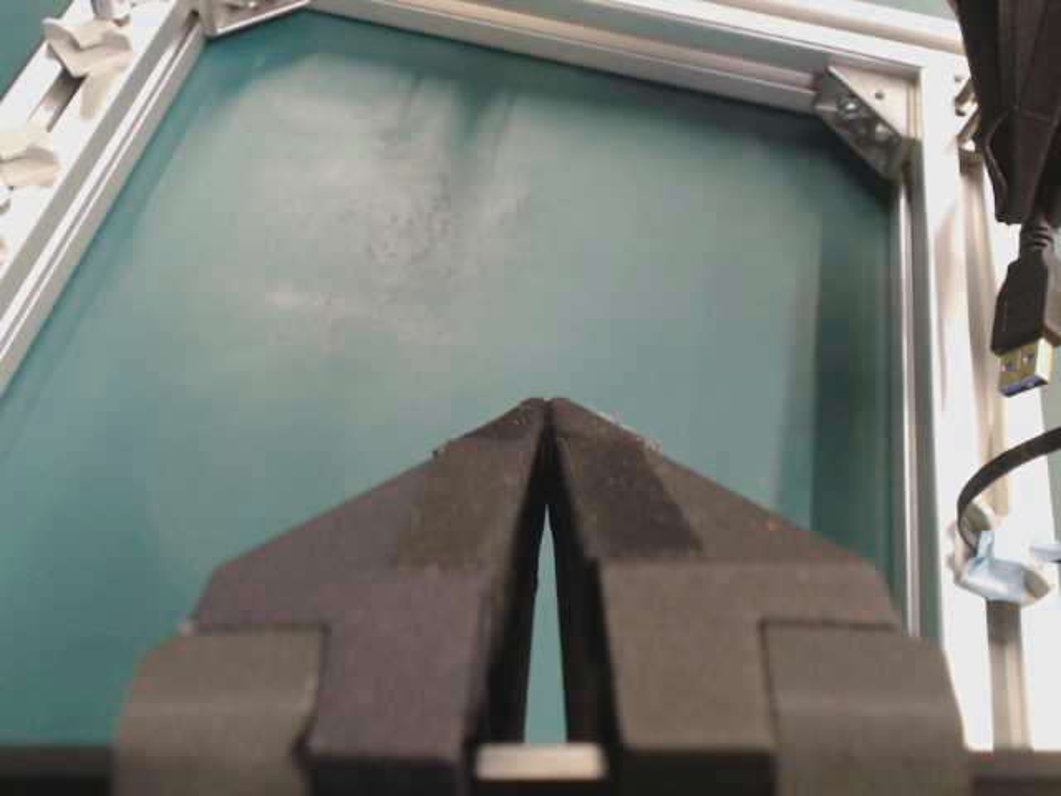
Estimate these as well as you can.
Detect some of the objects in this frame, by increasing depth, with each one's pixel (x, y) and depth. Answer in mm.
- black USB cable: [1027, 327]; 238 mm
- silver aluminum frame: [949, 256]; 310 mm
- metal corner bracket: [871, 111]; 355 mm

